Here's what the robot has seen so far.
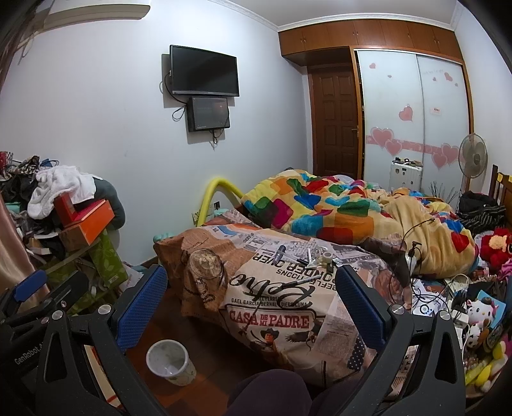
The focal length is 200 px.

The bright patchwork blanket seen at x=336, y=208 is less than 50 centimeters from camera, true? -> no
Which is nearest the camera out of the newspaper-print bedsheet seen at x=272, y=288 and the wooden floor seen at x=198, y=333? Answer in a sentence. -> Out of the newspaper-print bedsheet seen at x=272, y=288 and the wooden floor seen at x=198, y=333, closest to the camera is the newspaper-print bedsheet.
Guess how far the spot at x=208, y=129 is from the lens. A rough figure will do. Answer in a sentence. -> Along the camera's viewing axis, the spot at x=208, y=129 is 148 centimeters out.
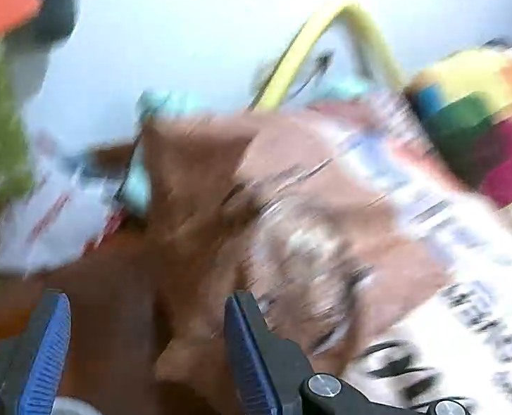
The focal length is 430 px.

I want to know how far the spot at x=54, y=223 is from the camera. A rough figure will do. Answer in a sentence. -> Judging by eye, the spot at x=54, y=223 is 92 centimeters from the camera.
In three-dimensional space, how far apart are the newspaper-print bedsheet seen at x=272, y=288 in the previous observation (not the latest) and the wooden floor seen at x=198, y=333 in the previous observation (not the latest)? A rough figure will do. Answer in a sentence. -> Taking depth into account, the newspaper-print bedsheet seen at x=272, y=288 in the previous observation (not the latest) and the wooden floor seen at x=198, y=333 in the previous observation (not the latest) are 62 centimeters apart.
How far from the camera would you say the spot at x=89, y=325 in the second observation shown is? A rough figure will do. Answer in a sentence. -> The estimated depth of the spot at x=89, y=325 in the second observation shown from the camera is 87 centimeters.
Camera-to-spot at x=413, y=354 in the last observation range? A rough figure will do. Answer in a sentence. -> Judging by eye, the spot at x=413, y=354 in the last observation is 39 centimeters from the camera.
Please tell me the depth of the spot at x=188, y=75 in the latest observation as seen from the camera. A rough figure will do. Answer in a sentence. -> The estimated depth of the spot at x=188, y=75 in the latest observation from the camera is 124 centimeters.
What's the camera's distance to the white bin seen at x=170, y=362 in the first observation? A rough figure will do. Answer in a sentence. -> Judging by eye, the white bin seen at x=170, y=362 in the first observation is 68 centimeters from the camera.
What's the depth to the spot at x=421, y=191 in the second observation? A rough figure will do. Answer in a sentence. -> The spot at x=421, y=191 in the second observation lies at roughly 58 centimeters from the camera.
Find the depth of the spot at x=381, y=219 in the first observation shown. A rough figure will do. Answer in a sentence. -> The spot at x=381, y=219 in the first observation shown appears at a camera distance of 73 centimeters.
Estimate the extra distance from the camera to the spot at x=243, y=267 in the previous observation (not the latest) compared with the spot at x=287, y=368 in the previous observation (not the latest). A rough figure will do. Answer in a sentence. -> With the spot at x=287, y=368 in the previous observation (not the latest) set to zero depth, the spot at x=243, y=267 in the previous observation (not the latest) sits at 23 centimeters.
